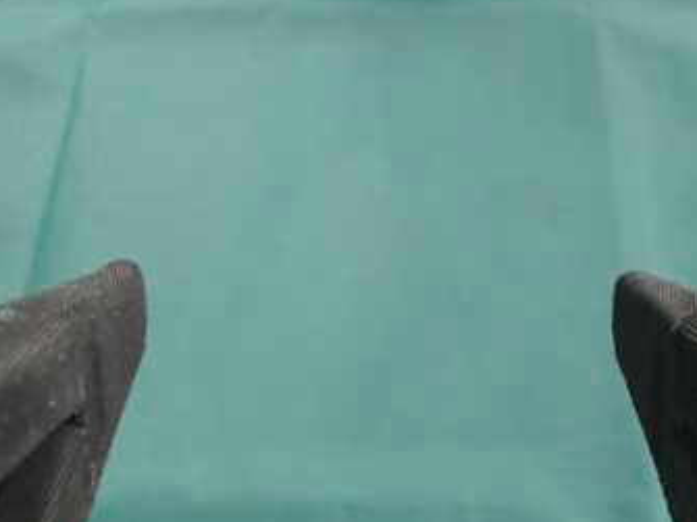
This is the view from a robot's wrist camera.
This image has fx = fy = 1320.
[INFO] the point at (679, 377) depth value: 14.4cm.
[INFO] the point at (342, 487) camera depth: 46.8cm.
[INFO] nearer item, the point at (269, 206) vs the point at (140, 487): The point at (140, 487).
[INFO] the point at (693, 408) z distance from camera: 14.1cm.
[INFO] the point at (502, 292) vs the point at (159, 30) nearer: The point at (502, 292).
